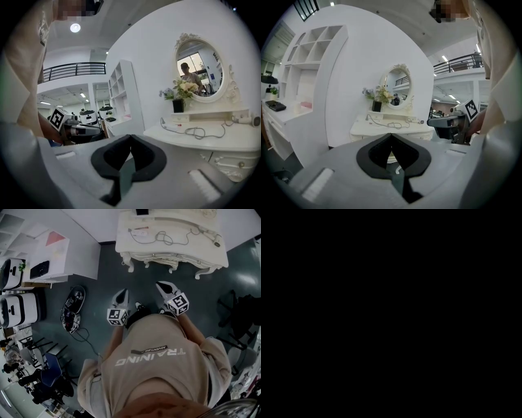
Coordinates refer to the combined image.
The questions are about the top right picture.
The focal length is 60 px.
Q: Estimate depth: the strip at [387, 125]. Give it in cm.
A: 59.5 centimeters
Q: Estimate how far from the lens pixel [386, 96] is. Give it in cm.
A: 73.7 centimeters
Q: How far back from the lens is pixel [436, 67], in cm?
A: 317.0 centimeters
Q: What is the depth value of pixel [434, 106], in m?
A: 6.693 meters
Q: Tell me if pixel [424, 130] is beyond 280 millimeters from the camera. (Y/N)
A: Y
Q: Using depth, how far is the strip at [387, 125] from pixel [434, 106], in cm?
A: 810.4 centimeters
